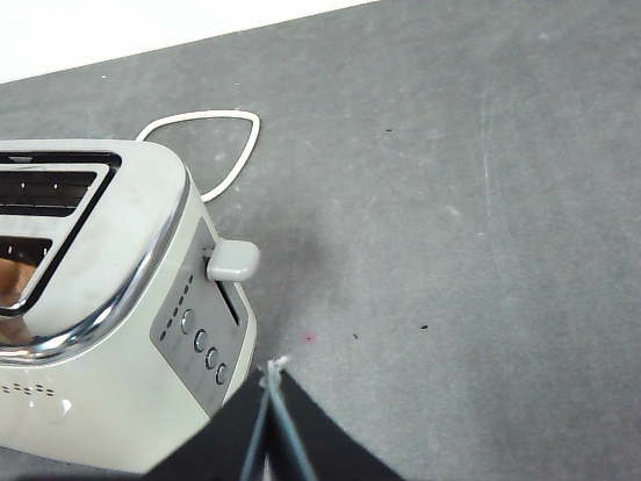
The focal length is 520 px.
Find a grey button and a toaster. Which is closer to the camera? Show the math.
Grey button: at (188, 318), depth ≈ 29.3 cm
Toaster: at (77, 322), depth ≈ 23.9 cm
Depths: 23.9 < 29.3
Answer: toaster
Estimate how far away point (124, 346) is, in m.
0.252
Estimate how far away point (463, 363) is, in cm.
37.5
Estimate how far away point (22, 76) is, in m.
0.798
